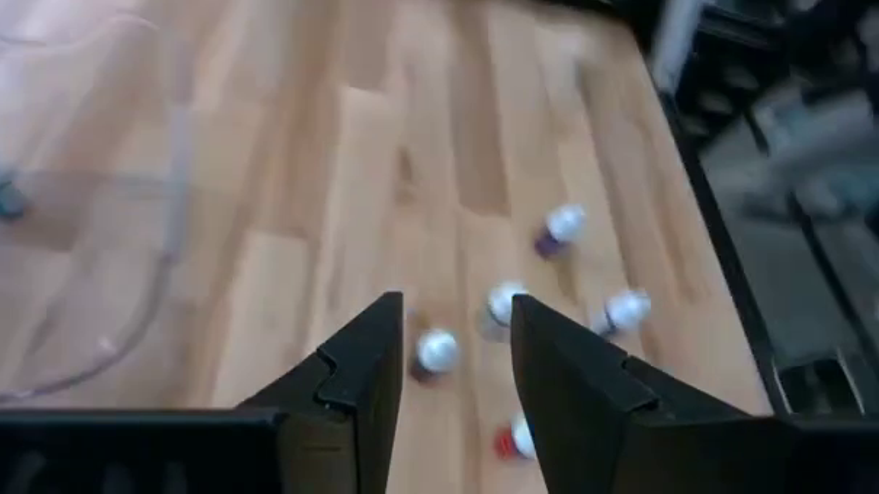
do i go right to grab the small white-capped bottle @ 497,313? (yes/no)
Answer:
yes
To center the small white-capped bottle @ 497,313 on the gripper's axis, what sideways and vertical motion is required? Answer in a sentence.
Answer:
The sideways and vertical offset from the gripper's axis to the small white-capped bottle @ 497,313 is 0.033 m to the right and 0.079 m down.
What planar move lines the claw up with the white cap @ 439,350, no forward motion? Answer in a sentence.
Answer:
Getting the TCP in line with the white cap @ 439,350 takes 0.002 m to the left and 0.081 m down.
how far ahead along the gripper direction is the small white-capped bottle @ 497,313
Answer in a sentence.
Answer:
The fingertips would draw even with the small white-capped bottle @ 497,313 after a forward move of 0.145 m.
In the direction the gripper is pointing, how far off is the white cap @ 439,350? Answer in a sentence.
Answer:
The axial distance from the jaws to the white cap @ 439,350 is 0.110 m.
